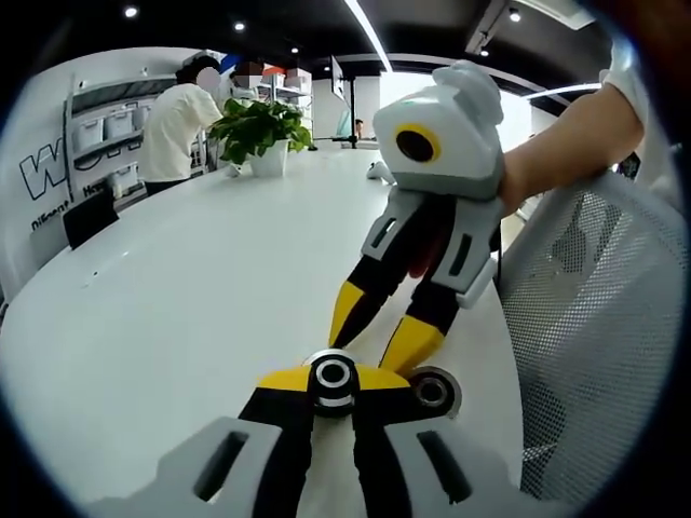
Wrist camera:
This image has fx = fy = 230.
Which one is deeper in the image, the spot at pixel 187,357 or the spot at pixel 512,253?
The spot at pixel 512,253
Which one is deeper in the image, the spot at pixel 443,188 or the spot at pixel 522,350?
The spot at pixel 522,350
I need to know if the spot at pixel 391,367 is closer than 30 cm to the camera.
Yes
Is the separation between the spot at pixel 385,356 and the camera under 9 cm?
No
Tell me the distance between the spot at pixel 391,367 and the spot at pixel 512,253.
23 cm
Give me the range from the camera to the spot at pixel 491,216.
11 cm
